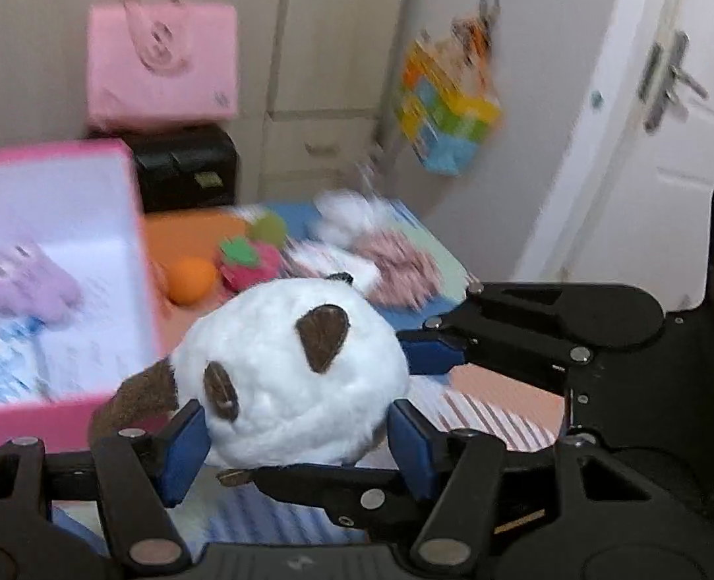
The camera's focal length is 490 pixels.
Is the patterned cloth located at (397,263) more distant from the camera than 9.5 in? Yes.
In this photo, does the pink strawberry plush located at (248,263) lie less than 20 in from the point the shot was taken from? Yes.
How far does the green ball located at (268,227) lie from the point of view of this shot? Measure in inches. 18.8 in, roughly.
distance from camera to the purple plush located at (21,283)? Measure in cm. Roughly 33.2 cm from the viewpoint.
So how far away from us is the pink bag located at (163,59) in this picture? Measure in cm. I'd estimate 86.4 cm.
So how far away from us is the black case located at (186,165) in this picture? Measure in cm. The black case located at (186,165) sits about 92.7 cm away.
